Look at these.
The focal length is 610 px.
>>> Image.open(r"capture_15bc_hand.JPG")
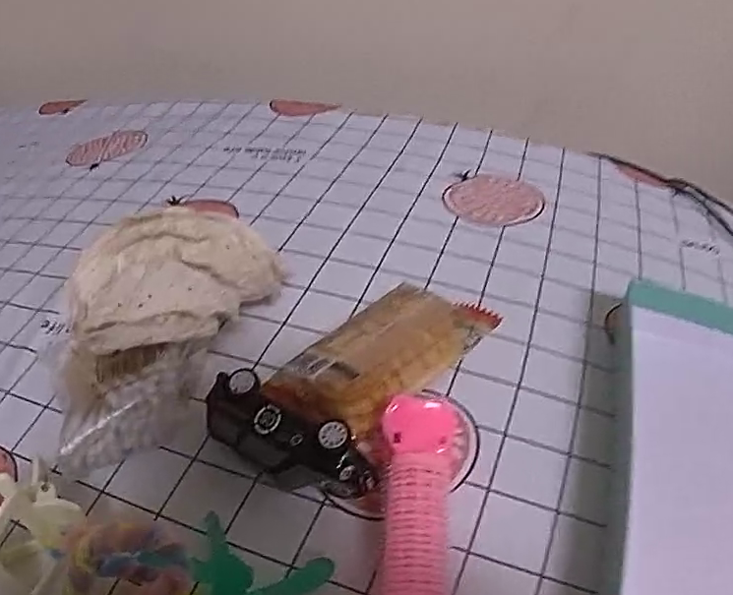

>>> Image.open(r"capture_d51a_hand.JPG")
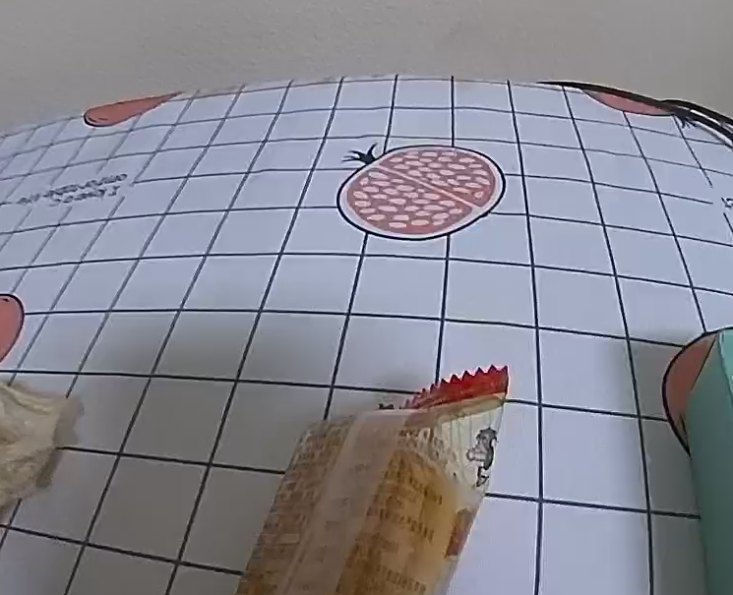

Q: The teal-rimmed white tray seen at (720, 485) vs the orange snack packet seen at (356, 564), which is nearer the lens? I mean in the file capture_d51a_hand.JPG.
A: The orange snack packet
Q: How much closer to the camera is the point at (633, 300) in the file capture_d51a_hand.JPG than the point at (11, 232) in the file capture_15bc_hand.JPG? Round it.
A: 20 cm
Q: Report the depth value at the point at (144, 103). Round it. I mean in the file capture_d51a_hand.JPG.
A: 34 cm
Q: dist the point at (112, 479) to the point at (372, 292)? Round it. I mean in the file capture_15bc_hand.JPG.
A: 16 cm
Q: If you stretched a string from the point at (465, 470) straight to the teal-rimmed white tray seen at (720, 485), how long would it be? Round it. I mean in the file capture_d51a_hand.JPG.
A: 7 cm
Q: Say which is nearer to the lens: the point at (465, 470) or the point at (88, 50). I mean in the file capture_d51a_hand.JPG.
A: The point at (465, 470)
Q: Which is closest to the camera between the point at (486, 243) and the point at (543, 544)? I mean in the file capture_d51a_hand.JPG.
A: The point at (543, 544)
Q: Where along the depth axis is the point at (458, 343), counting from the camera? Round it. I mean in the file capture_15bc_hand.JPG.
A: 26 cm
